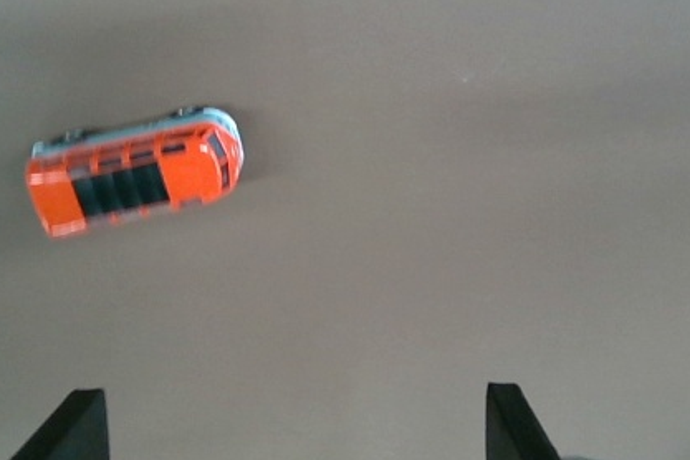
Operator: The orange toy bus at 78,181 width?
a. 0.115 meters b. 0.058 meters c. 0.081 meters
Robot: b
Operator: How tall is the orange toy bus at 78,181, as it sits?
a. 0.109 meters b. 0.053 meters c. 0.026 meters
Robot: b
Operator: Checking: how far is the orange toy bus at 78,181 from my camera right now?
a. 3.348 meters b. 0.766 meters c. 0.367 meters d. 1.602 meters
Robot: c
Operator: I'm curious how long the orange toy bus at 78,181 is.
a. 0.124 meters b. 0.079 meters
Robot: a
